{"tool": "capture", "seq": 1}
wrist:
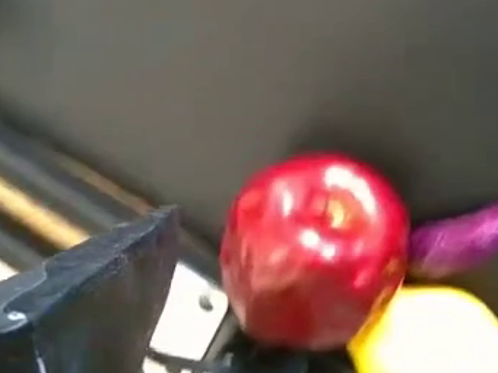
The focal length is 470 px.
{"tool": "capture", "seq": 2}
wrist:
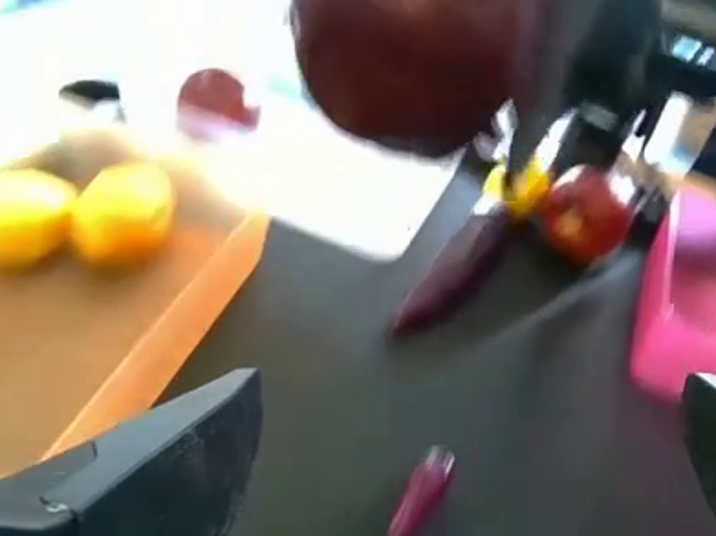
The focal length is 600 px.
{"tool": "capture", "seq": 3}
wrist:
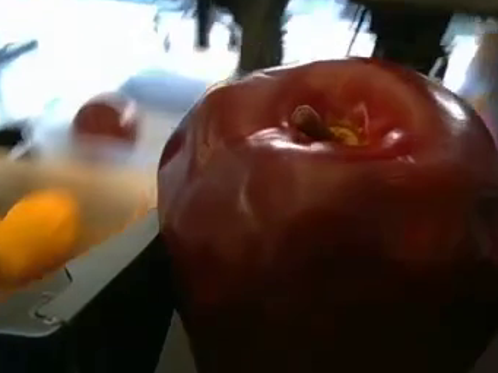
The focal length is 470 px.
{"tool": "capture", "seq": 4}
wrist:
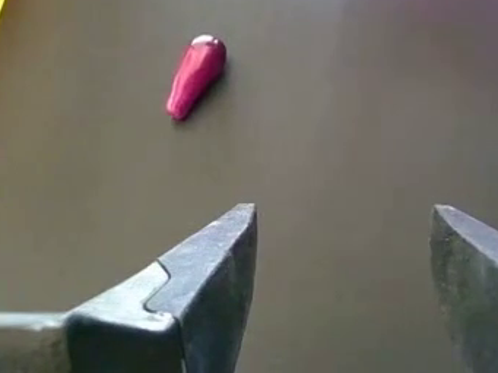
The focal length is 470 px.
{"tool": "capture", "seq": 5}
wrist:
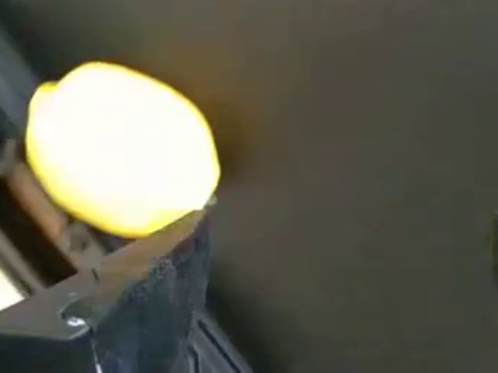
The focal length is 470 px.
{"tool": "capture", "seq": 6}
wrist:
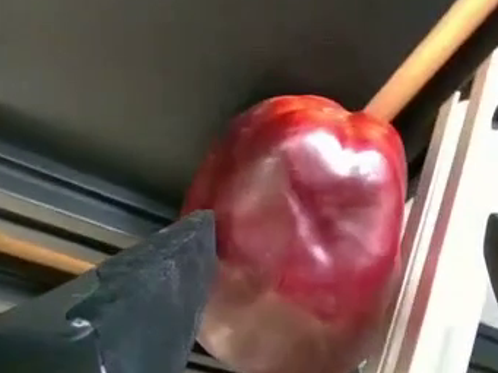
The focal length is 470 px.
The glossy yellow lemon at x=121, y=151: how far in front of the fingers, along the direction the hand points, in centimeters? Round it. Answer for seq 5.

8 centimetres

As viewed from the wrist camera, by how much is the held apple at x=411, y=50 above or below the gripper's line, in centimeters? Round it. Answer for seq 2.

Up by 6 centimetres

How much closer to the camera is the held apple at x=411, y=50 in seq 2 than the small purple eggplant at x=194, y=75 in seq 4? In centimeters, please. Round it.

13 centimetres

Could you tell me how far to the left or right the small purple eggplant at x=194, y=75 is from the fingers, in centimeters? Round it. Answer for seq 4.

Left by 7 centimetres

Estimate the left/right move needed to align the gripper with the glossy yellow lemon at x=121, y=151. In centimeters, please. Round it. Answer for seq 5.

Left by 8 centimetres

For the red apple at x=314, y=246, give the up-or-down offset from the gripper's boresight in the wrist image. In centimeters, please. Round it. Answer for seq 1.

Down by 5 centimetres

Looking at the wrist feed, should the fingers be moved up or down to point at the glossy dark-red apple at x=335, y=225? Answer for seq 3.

Up

